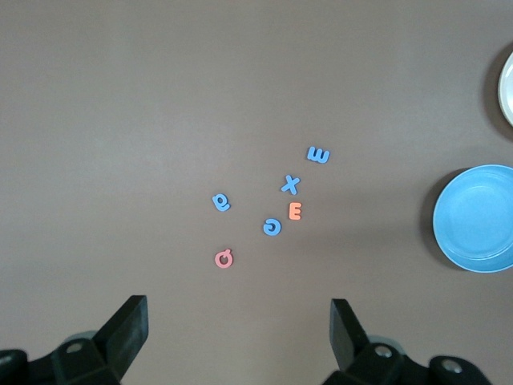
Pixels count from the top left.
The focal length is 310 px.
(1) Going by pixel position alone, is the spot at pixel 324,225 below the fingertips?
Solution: no
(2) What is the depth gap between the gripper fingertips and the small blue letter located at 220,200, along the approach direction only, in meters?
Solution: roughly 0.429 meters
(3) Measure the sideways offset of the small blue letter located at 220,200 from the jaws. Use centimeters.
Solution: left 6.4 centimeters
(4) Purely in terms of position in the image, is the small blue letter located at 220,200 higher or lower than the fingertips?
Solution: higher
